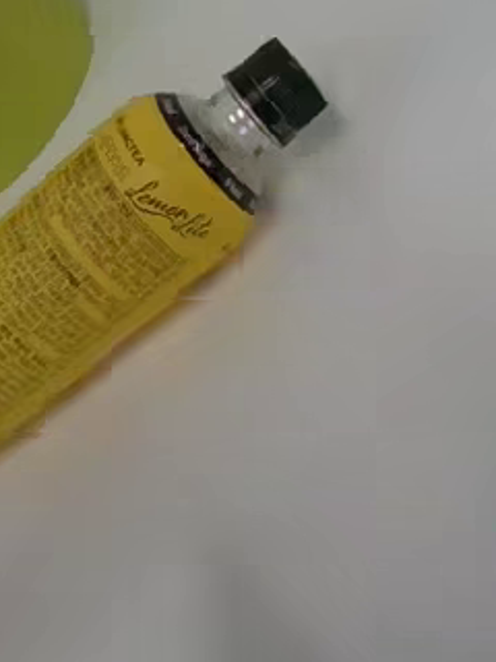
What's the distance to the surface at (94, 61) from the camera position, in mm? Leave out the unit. 421
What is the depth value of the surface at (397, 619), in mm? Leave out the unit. 214
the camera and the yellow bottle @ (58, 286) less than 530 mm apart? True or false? True.
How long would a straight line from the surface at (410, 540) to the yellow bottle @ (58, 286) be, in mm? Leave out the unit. 137
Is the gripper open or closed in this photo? The gripper is not visible in this photo, so its state cannot be determined.
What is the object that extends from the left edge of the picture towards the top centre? It is a plastic bottle with a yellow label and a black cap.
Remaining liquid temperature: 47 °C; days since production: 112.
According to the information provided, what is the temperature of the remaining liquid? The temperature of the remaining liquid is 47 °C.
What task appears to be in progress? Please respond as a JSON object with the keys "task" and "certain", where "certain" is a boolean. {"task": "possibly approaching an item lying on the pale surface in order to pick it up", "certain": false}
